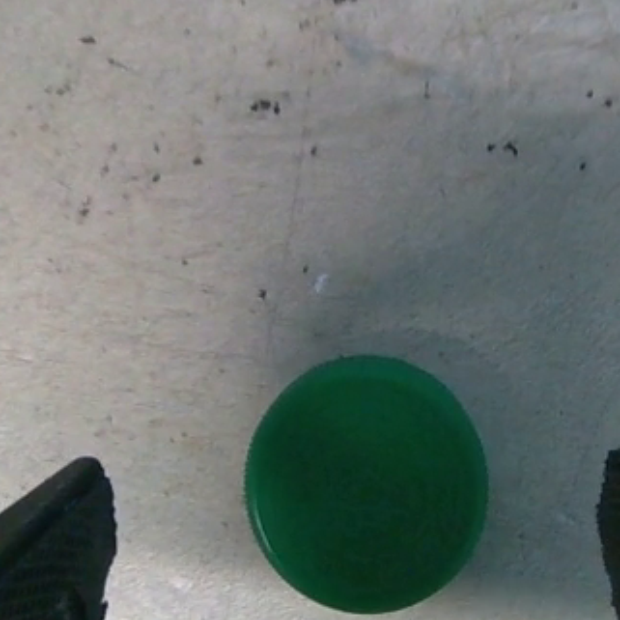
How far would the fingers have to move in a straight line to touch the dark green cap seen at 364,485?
0.023 meters.
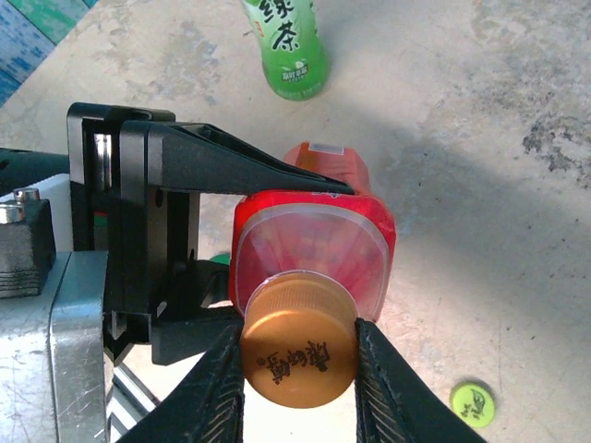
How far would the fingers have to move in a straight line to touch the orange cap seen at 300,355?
0.009 meters.
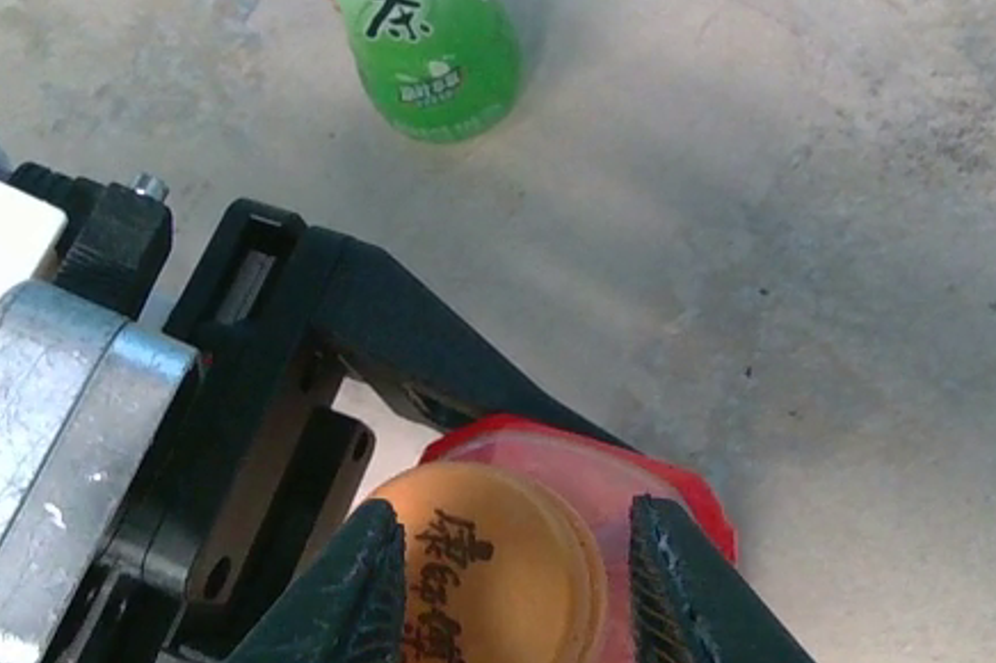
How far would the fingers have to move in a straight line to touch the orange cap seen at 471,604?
0.008 meters.
